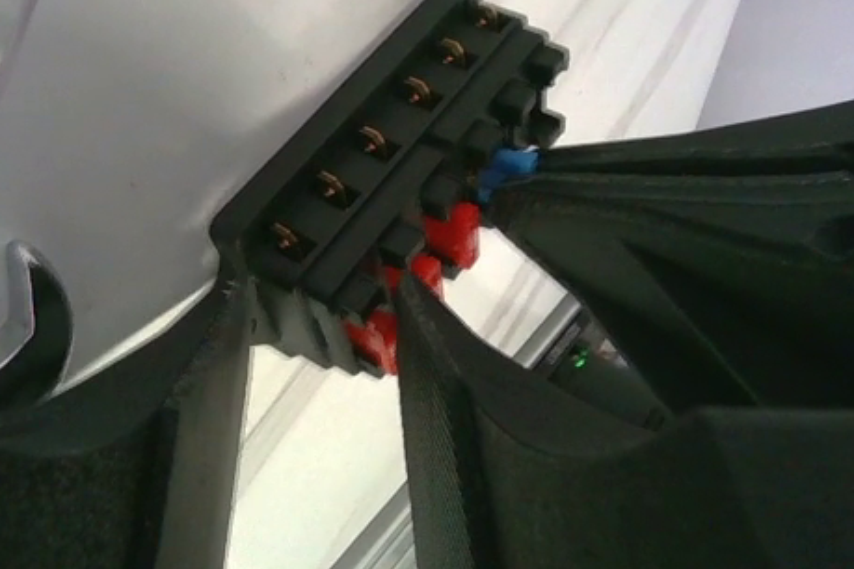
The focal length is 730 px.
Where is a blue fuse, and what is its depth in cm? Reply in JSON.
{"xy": [510, 162], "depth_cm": 16.7}
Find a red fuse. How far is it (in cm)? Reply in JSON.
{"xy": [453, 237], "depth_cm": 16.6}
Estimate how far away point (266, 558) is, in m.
0.238
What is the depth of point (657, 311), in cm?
14.6
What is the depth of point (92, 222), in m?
0.123
